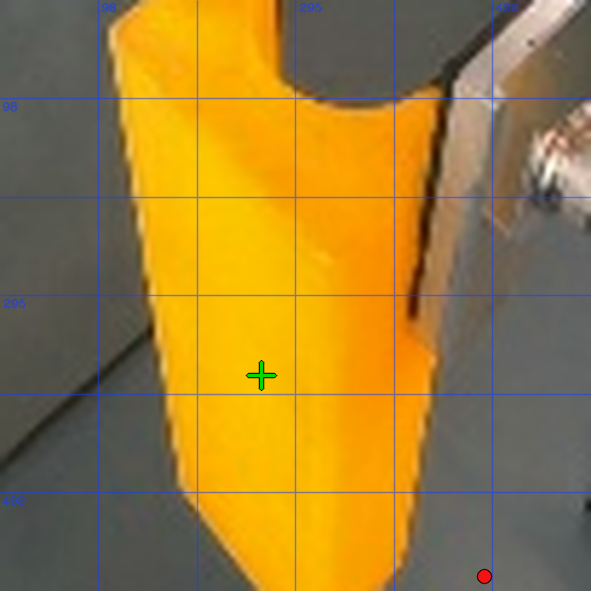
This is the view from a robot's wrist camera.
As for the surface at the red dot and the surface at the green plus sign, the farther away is the surface at the red dot.
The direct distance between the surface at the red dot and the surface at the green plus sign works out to 32 centimetres.
